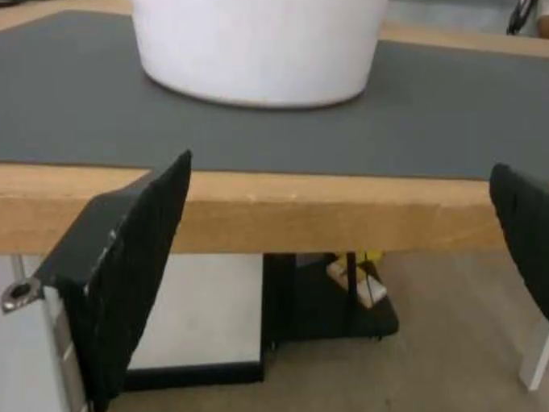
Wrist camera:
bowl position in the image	(253,6)
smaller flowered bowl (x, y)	Not in view.
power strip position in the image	No power strip in view.
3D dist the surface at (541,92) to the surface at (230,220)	0.387 metres.
